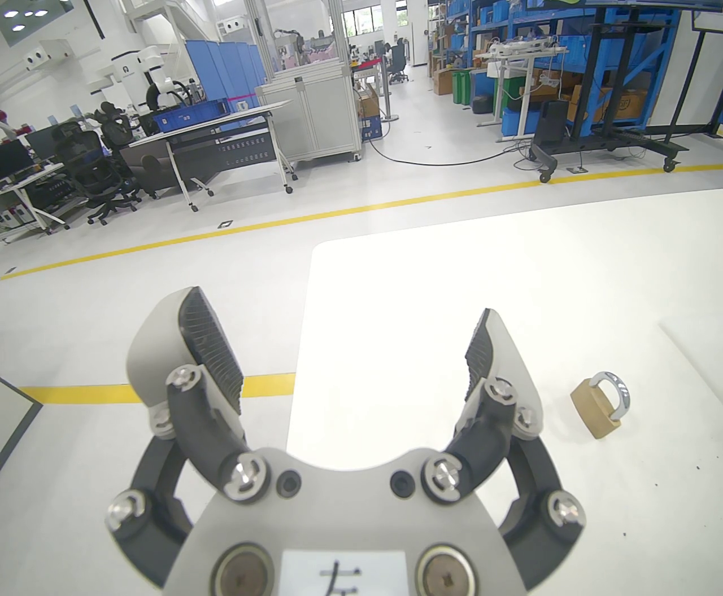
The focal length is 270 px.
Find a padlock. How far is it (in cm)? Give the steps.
Location: (599, 406)
Edges: (588, 378), (618, 426)
Size in pixels = sqrt((618 - 588)^2 + (426 - 378)^2) = 57 px
Real size: about 4.4 cm
Distance = focal length * real size / size in pixels = 270 * 4.4 / 57 = 20.8 cm
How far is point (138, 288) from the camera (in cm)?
191.9
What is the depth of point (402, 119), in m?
4.158
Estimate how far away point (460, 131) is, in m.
3.276
